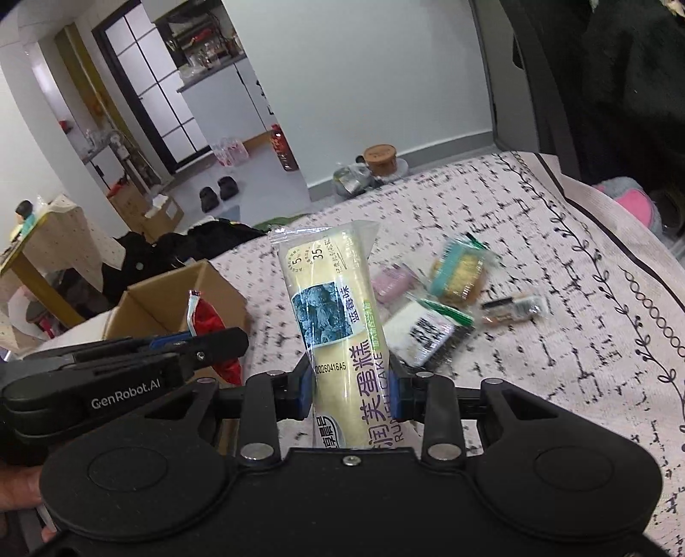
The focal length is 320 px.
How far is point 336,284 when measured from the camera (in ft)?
0.448

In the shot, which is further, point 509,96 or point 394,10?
point 509,96

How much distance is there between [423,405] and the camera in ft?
0.299

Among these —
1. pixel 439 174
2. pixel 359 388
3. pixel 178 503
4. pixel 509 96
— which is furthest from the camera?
pixel 509 96

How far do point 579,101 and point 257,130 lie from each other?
2437mm

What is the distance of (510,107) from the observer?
1042 mm

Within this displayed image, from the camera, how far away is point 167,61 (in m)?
2.012

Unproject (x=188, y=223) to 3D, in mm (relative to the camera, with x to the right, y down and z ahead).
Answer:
(-1009, -365, 1784)

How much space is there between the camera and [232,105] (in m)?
2.059

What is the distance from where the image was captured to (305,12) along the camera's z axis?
87.4cm

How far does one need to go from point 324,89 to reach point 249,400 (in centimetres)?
132.0

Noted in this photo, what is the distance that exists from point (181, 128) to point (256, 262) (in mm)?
2943

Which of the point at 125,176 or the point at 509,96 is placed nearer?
the point at 509,96

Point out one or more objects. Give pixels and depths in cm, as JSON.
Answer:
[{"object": "long yellow cake roll", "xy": [338, 325], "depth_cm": 13.0}, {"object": "teal-banded cake", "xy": [460, 274], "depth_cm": 27.1}, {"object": "dark bar", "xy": [513, 306], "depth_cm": 22.9}, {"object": "cardboard box", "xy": [171, 300], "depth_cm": 35.4}]

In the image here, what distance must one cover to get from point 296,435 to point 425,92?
133.7 cm

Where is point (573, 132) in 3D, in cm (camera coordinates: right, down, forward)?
(24.2, -16.3, 25.7)

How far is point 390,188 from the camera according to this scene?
443mm

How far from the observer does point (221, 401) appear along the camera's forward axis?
3.31 inches
